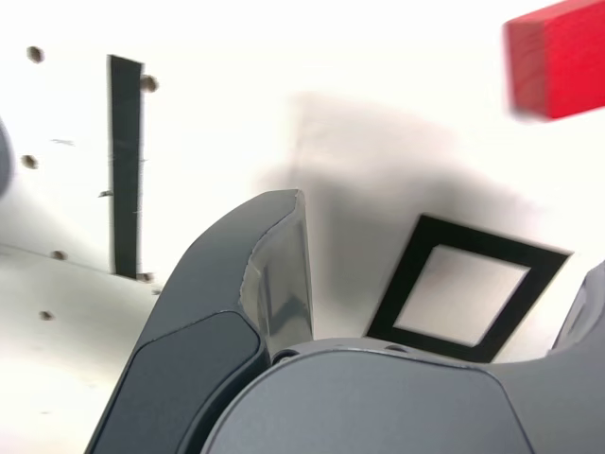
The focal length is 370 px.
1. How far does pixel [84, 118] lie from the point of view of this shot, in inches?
About 8.4in
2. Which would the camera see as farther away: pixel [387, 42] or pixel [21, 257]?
Pixel [21, 257]
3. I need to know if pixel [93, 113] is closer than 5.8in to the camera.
No
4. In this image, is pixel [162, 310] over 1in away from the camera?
Yes
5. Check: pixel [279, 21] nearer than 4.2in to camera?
No
